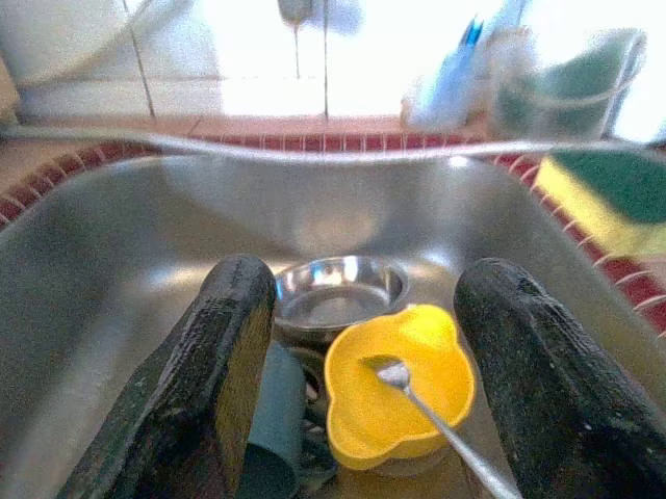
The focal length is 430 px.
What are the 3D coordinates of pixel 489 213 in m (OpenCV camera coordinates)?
(0.134, -0.029, 0.373)

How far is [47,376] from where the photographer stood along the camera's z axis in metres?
0.311

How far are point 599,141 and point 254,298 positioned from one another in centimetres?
38.3

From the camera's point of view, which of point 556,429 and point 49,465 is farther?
point 49,465

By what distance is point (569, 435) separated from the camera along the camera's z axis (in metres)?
0.060

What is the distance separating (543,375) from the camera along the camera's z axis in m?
0.066

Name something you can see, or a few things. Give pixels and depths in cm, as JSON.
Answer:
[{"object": "spoon", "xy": [438, 425], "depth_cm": 26.0}]

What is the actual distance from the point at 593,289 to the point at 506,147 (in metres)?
0.161

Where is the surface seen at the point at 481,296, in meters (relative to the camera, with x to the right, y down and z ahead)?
(0.031, 0.011, 0.092)

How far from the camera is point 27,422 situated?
0.941ft

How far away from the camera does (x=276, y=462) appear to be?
25.1 centimetres

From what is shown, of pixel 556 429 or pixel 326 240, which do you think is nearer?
pixel 556 429

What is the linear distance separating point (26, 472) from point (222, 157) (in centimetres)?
27.5

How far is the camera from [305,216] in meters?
0.422

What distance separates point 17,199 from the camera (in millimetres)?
307

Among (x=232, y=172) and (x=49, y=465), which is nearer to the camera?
(x=49, y=465)

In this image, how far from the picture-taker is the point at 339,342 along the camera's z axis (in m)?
0.318

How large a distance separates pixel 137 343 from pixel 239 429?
1.188ft
